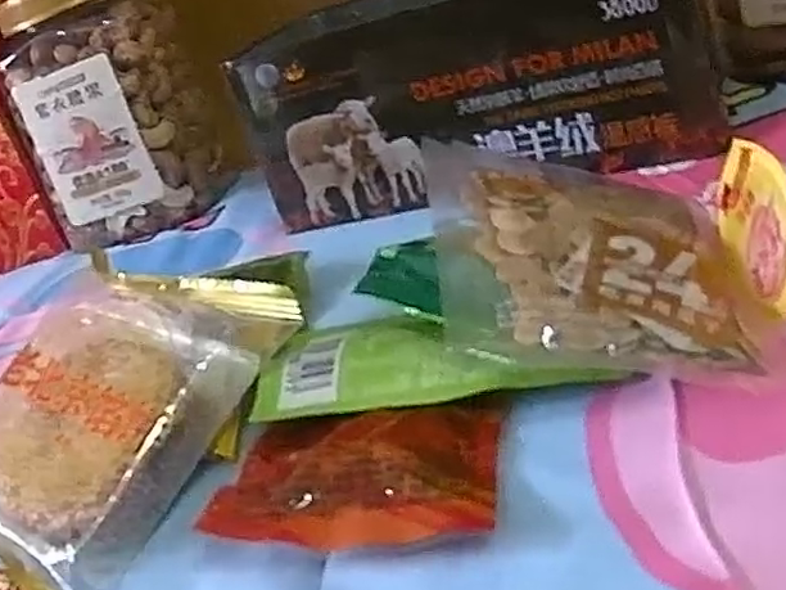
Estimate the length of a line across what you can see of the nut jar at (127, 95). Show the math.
Actual size ≈ 10.8 cm
Edges: (25, 138), (194, 68)
Apparent size = √((194 - 25)² + (138 - 68)²) = 183 px
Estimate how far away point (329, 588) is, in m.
0.23
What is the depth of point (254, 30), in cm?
61.7
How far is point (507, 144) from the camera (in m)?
0.38
